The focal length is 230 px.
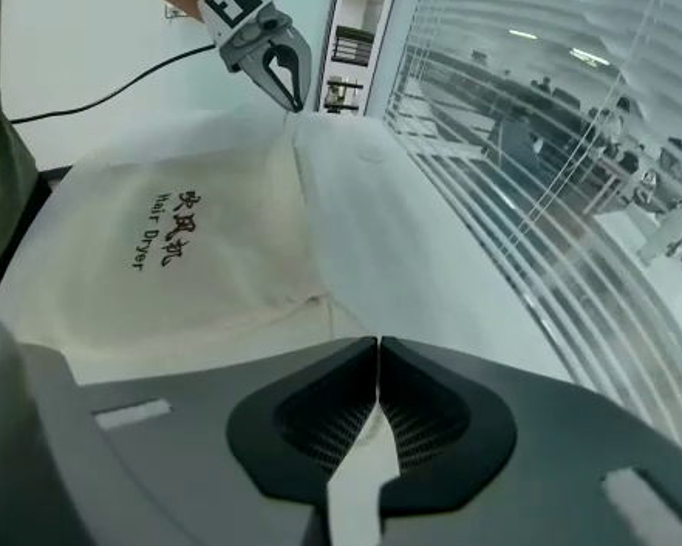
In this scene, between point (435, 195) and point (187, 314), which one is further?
point (435, 195)

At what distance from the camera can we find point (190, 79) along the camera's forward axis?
0.962m

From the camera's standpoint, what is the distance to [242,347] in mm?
186

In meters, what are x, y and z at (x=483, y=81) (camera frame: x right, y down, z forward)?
(0.201, -0.276, 0.228)

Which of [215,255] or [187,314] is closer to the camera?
[187,314]

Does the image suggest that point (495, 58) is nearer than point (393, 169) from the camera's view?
Yes

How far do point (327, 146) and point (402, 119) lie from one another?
0.200 metres

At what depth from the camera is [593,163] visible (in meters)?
0.135

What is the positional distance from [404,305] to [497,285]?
0.134 m

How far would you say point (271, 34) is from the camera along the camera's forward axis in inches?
7.88

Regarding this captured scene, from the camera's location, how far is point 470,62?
0.236 m

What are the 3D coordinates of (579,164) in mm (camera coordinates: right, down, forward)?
(246, -103, 149)

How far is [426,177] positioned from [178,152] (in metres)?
0.422

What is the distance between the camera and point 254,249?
23.6 centimetres

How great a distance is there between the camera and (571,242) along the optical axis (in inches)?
7.03

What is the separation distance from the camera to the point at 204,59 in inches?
35.03

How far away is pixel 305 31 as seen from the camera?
0.902 m

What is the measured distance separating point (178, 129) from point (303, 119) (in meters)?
0.253

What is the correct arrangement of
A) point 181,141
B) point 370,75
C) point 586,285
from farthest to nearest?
1. point 370,75
2. point 181,141
3. point 586,285

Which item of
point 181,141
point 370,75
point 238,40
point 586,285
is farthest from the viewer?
point 370,75

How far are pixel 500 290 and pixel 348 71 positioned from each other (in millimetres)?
2027

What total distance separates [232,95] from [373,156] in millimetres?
1313

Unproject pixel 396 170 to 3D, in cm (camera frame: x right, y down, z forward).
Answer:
(9.3, -17.4, 36.6)
